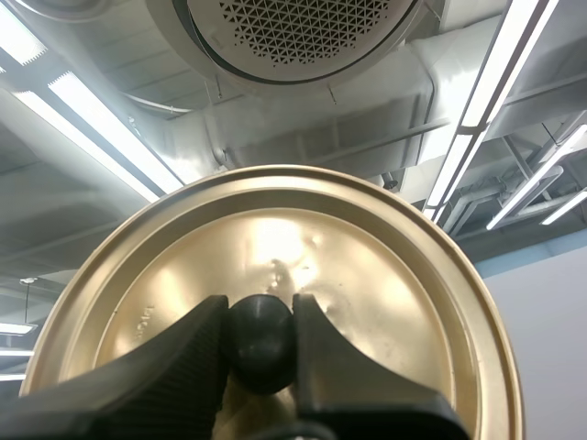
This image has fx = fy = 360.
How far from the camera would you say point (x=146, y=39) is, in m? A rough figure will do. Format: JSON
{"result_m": 1.8}
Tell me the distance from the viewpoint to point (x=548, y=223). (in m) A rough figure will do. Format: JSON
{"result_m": 4.5}
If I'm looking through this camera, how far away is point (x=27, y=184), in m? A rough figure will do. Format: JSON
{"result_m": 2.1}
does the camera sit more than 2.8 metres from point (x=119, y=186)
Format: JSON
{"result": false}
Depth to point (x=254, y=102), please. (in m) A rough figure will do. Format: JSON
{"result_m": 1.9}
